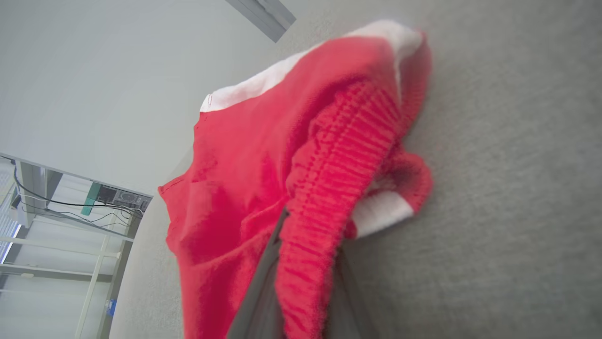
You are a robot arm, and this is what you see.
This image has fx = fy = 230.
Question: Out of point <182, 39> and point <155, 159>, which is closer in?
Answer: point <182, 39>

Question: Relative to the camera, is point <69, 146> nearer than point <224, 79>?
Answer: No.

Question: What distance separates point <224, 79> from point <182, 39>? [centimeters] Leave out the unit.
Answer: 12.5

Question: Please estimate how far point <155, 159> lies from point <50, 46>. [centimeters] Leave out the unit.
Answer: 42.9

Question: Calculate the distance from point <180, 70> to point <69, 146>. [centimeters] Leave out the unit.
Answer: 55.8

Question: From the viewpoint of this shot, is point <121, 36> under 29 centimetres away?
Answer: No.

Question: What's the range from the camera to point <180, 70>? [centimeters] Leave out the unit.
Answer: 59.1

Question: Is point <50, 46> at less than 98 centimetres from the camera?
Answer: Yes.

